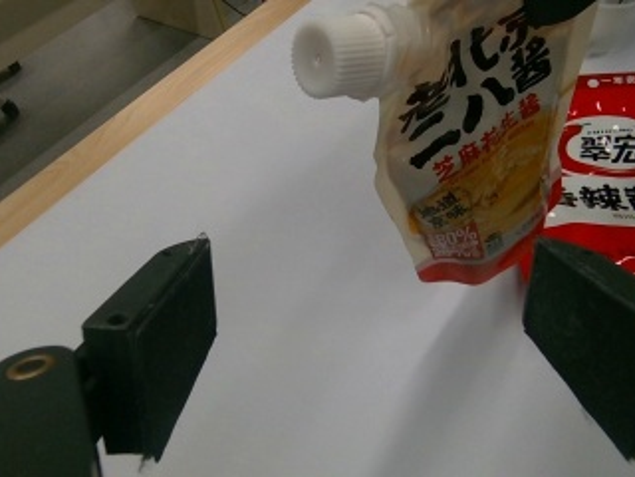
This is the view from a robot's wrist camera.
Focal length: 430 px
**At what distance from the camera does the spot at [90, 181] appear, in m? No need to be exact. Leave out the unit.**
0.40

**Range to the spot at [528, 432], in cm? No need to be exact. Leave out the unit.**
22

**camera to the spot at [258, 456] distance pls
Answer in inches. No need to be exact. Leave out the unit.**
9

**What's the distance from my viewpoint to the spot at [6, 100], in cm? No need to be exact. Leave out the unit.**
159

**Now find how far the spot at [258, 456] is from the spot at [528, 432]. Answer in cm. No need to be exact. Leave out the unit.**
14

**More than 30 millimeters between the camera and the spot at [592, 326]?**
yes

